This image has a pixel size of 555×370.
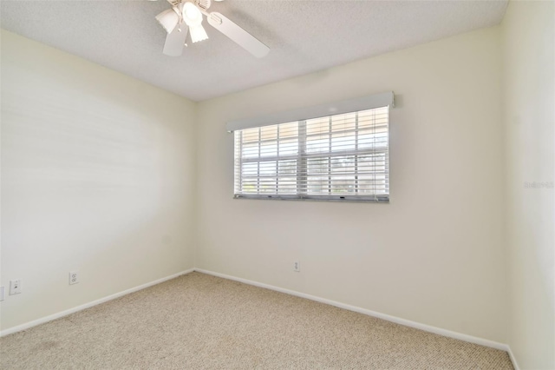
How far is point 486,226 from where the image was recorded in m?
1.93

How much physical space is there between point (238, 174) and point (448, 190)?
88.4 inches

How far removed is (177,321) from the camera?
88.1 inches

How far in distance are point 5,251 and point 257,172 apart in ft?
7.53

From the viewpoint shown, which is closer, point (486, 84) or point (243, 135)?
point (486, 84)

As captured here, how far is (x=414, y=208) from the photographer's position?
219 cm

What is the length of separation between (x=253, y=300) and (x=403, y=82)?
2.54 metres

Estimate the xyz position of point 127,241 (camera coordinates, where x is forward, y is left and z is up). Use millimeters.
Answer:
(2850, 1679, -634)

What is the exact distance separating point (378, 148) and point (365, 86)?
0.62 m

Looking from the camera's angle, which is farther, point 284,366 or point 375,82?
point 375,82

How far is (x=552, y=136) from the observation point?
1.18 meters

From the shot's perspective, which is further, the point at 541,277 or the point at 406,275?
the point at 406,275

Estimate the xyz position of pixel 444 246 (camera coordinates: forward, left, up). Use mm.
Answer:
(2072, -1354, -496)

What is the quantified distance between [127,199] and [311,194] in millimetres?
2046

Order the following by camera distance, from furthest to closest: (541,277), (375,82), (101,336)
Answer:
1. (375,82)
2. (101,336)
3. (541,277)

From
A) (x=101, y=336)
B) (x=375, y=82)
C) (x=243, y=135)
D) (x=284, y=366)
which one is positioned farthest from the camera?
(x=243, y=135)

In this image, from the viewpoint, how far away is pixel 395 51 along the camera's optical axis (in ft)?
7.53

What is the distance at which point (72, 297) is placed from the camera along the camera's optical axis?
7.89 feet

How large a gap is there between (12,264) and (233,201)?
2036mm

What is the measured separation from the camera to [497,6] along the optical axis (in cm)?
172

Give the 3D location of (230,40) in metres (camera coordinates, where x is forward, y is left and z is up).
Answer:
(2.12, 0.39, 1.20)

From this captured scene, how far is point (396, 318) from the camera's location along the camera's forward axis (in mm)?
2246

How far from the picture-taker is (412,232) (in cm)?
220
